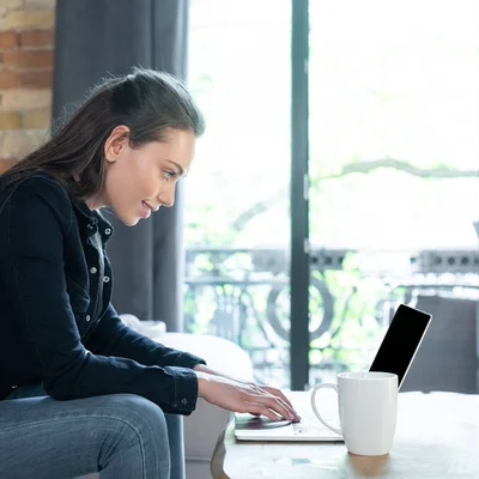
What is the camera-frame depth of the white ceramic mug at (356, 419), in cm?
115.7
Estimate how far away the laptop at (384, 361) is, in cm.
138.5
